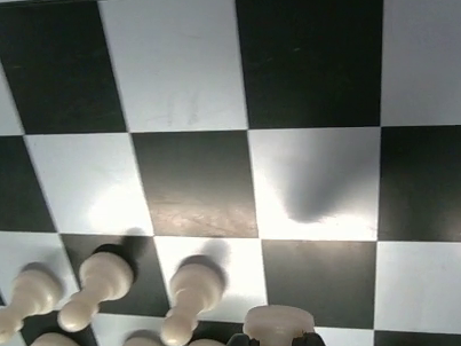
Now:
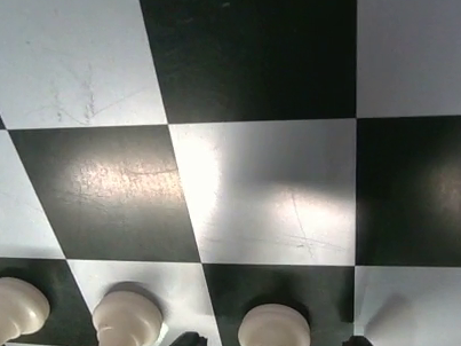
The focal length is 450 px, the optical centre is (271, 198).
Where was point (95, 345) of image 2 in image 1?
[164, 313]
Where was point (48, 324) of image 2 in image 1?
[129, 294]
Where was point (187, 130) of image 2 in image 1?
[260, 134]
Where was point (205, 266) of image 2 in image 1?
[263, 241]
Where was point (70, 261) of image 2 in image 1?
[156, 238]
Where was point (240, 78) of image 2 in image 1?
[302, 98]
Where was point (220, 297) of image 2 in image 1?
[271, 268]
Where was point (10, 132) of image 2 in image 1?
[132, 134]
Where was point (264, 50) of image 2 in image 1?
[320, 80]
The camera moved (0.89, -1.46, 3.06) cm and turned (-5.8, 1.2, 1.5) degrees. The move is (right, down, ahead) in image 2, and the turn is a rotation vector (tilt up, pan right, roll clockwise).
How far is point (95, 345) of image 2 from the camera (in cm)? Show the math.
In image 1: (164, 313)
Lens distortion: small
Without the rotation = (164, 313) rotated by (5.8, -1.2, -1.5) degrees = (159, 269)
Parallax in y = 269 − 345 = -76 px
Pixels from centre = 269 − 198 = 71 px
Depth = (focal length × move down − pixels from centre × move ahead) ÷ parallax = (450 × (-1.46) − 71 × 3.06) ÷ (-76) = (-657 − 217.26) ÷ (-76) = -874.26 ÷ (-76) = 11.5 cm
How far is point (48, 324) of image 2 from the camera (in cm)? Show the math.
In image 1: (129, 294)
Lens distortion: small
Without the rotation = (129, 294) rotated by (5.8, -1.2, -1.5) degrees = (123, 251)
Parallax in x = 123 − 48 = 75 px
Pixels from centre = 123 − 271 = -148 px
Depth = (focal length × move right − pixels from centre × move ahead) ÷ parallax = (450 × 0.89 − (-148) × 3.06) ÷ 75 = (400.5 − (-452.88)) ÷ 75 = 853.38 ÷ 75 = 11.4 cm
